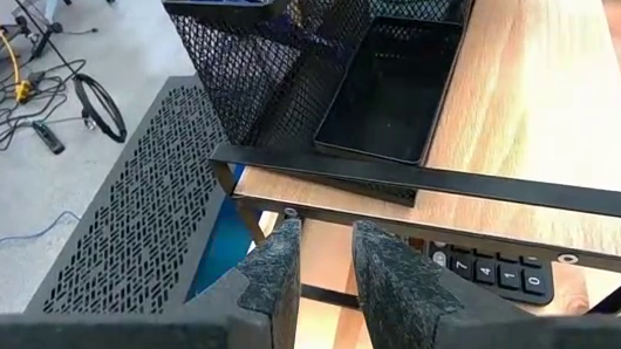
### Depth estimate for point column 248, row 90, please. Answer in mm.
Its depth is about 193 millimetres.

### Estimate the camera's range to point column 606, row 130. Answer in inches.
Estimated at 7.8 inches.

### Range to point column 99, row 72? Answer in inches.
I'd estimate 76.4 inches.

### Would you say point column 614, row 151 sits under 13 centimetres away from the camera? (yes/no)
No.

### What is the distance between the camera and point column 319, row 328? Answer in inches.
It's roughly 11.8 inches from the lens.

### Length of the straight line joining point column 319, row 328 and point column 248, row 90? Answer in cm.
I'd say 20.1 centimetres.

